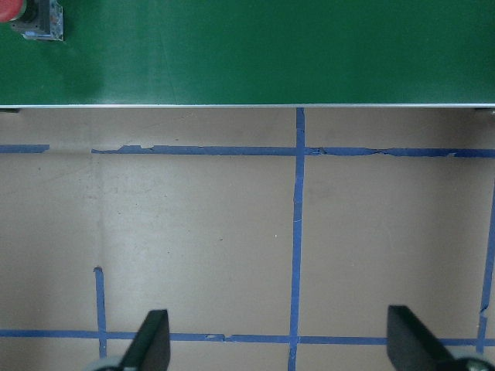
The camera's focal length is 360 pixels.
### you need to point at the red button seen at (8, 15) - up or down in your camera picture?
up

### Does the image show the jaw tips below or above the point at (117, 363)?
above

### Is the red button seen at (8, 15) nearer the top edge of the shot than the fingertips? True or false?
true

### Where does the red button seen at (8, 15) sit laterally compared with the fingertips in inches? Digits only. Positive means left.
8

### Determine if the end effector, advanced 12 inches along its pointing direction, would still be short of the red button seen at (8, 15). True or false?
false

